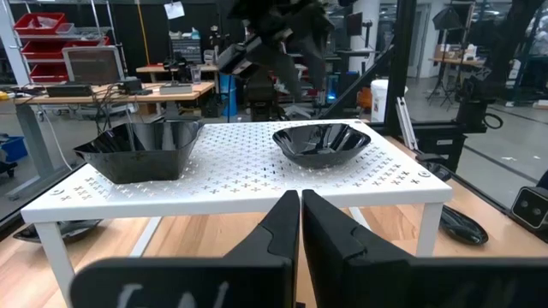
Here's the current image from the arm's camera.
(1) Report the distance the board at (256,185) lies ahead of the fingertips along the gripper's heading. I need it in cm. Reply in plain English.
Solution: To be level with the board at (256,185), the gripper must still advance 10.5 cm.
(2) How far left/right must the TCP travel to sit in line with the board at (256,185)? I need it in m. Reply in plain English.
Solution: Seen from the wrist camera, the board at (256,185) is offset from the fingertips by 0.026 m left.
